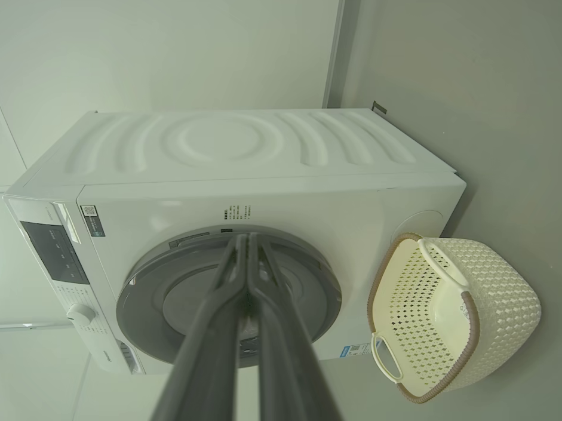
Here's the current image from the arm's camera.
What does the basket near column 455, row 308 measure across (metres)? About 0.301 m
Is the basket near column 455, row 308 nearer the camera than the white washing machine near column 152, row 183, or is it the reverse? The white washing machine
